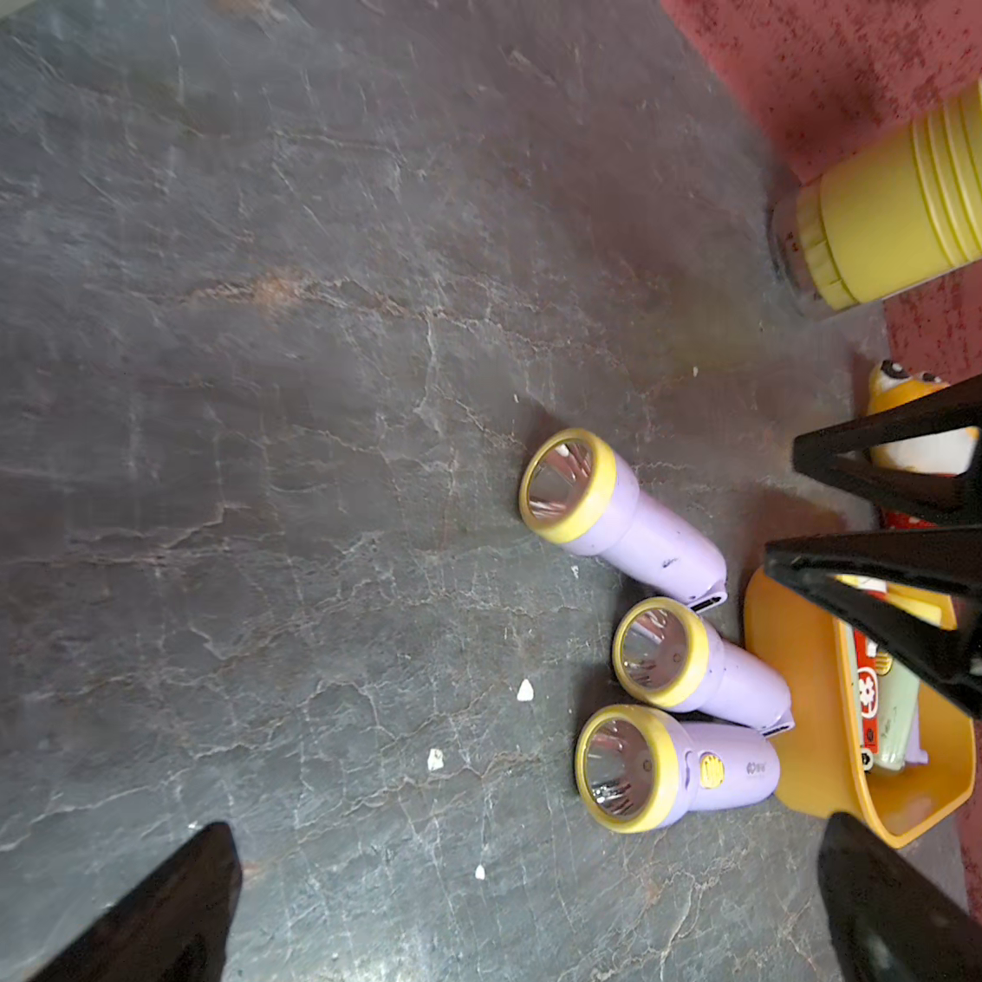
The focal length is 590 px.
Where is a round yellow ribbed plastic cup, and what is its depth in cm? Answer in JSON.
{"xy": [913, 207], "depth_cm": 43.4}
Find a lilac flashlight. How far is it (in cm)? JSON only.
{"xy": [584, 504], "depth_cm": 22.7}
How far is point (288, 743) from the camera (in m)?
0.18
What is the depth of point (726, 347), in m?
0.42
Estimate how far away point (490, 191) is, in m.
0.28
